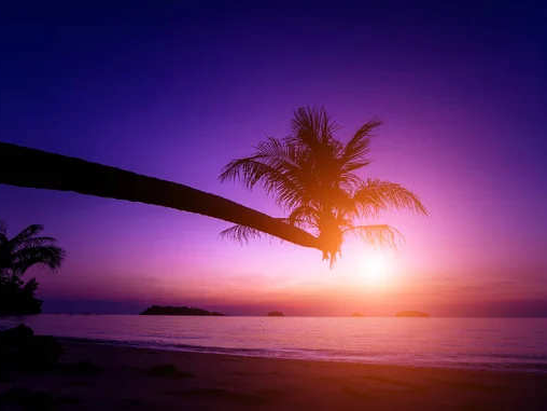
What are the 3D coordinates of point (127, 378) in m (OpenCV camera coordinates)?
(-2.43, 2.86, 6.62)

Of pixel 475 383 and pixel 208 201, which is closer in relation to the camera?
pixel 208 201

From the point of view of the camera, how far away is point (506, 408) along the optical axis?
18.3 feet

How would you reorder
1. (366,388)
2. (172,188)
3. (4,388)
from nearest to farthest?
(172,188)
(4,388)
(366,388)

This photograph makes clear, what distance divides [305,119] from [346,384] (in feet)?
15.6

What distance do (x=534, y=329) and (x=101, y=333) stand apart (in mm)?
50636

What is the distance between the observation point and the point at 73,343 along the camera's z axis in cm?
1426

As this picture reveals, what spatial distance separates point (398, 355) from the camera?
52.7ft

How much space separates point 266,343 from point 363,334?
14123 mm

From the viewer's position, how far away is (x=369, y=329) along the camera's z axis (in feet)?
151

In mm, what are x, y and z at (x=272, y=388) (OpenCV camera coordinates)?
(-9, 2719, 5964)

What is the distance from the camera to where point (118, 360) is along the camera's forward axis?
30.5 feet

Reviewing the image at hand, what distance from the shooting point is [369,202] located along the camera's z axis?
755 cm

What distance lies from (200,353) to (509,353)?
15149 mm

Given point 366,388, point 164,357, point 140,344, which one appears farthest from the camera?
point 140,344

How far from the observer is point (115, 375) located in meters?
6.81

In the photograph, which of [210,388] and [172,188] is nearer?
[172,188]

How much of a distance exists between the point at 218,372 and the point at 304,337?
21351mm

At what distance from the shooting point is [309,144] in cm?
748

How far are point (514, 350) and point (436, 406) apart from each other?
769 inches

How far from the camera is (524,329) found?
165 feet

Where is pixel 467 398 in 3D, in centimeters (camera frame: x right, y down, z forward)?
(289, 286, 603)

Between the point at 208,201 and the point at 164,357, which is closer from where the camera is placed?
the point at 208,201
